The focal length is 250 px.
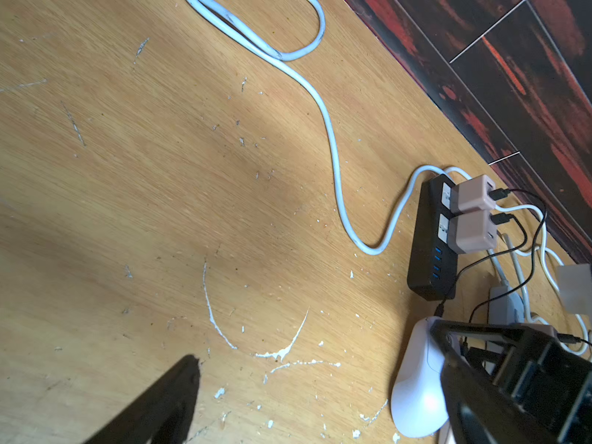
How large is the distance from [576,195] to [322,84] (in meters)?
0.56

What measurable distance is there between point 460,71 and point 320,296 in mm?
412

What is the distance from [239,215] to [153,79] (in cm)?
12.7

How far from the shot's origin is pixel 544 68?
338mm

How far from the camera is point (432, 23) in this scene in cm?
35.8

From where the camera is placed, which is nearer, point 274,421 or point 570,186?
point 274,421

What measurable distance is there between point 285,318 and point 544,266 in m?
0.57

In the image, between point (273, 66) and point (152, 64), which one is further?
point (273, 66)

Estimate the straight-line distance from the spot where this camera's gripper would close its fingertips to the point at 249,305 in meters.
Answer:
0.12

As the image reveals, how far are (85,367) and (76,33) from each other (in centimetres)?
22.1

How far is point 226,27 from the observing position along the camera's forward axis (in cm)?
26.1

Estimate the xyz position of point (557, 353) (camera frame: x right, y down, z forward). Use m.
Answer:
(0.172, 0.081, 0.149)

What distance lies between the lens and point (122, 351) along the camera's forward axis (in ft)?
0.54

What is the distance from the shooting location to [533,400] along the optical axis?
144mm

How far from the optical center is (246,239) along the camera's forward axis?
0.22 meters

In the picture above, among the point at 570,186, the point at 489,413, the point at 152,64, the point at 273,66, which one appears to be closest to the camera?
the point at 489,413

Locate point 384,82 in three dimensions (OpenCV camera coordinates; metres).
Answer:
(0.140, -0.202, 0.379)

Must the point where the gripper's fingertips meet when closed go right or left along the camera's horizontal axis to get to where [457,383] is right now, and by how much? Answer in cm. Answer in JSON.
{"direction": "right", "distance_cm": 4.7}

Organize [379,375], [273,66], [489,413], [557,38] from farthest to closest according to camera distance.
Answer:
[557,38]
[273,66]
[379,375]
[489,413]

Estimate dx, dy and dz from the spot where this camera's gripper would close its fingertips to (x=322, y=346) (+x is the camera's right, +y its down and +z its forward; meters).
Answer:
(0.017, 0.054, 0.130)

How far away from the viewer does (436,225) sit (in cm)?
29.6

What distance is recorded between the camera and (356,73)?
13.84 inches

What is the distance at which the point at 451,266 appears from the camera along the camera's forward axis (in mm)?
286

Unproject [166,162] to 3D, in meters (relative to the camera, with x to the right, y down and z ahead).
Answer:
(-0.101, -0.044, 0.206)

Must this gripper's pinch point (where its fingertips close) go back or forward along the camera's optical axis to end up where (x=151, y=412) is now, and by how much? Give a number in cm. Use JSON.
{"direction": "back", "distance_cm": 2.3}

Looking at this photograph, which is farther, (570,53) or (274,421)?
(570,53)

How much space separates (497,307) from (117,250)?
0.46 m
